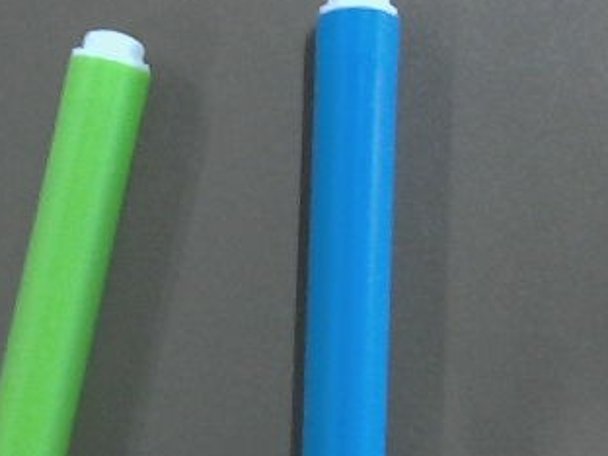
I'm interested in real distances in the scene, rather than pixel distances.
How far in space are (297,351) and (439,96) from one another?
2.30 inches

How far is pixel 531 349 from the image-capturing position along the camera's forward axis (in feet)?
0.589

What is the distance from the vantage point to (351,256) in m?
0.166

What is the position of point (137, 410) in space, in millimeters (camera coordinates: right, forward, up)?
(-33, 180, -36)

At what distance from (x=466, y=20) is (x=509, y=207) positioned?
3.9 centimetres

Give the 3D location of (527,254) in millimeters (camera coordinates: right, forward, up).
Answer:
(44, 180, -5)

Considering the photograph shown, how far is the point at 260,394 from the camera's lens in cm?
18.0

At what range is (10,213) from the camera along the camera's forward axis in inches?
7.12

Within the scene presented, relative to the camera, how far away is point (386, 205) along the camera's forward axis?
0.169m

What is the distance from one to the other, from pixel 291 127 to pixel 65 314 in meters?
0.057

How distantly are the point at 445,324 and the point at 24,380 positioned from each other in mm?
81

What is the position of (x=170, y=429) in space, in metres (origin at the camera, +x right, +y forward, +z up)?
(-0.027, 0.180, -0.040)

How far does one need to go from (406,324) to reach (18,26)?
0.326 feet

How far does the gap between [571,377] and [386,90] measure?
2.63 inches

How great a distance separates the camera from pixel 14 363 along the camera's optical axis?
16.9 centimetres

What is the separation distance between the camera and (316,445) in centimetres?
16.8

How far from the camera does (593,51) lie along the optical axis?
0.180 metres

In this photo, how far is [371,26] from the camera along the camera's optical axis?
0.545 feet
